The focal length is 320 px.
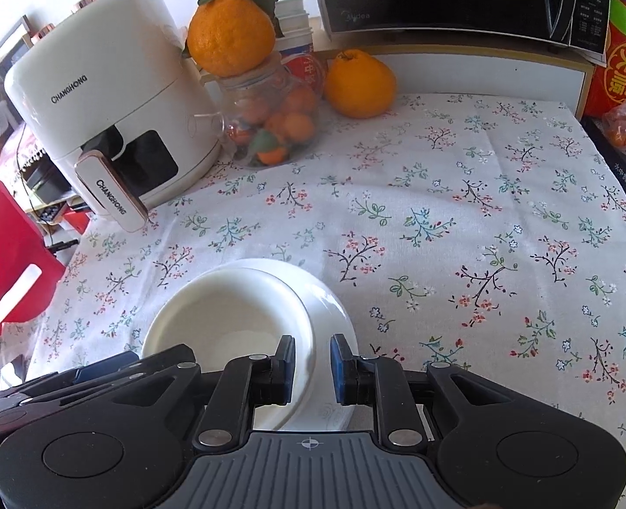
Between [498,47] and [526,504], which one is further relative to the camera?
[498,47]

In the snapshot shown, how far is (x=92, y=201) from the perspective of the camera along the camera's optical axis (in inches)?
14.47

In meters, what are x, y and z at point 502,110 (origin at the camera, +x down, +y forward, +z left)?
(-0.217, 0.392, -0.283)

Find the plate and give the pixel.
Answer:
(333, 307)

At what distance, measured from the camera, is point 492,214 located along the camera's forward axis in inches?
11.20

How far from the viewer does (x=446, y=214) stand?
0.964 feet

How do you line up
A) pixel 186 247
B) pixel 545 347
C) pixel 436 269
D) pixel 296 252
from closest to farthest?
pixel 545 347, pixel 436 269, pixel 296 252, pixel 186 247

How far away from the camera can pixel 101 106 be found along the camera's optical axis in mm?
273

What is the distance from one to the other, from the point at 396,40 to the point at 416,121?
0.154 metres

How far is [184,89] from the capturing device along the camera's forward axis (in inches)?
13.20

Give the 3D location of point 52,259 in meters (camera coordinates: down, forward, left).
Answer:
(0.005, 0.435, 0.455)

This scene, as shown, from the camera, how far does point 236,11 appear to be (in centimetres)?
25.0

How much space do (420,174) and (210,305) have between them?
268 millimetres

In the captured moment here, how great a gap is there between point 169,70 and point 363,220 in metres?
0.282

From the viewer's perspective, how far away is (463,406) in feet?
0.207

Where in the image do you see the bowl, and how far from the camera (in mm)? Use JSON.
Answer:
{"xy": [224, 311], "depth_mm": 176}

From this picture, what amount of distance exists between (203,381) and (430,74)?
0.521 m

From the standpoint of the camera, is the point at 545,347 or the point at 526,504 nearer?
the point at 526,504

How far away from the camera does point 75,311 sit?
1.089 feet
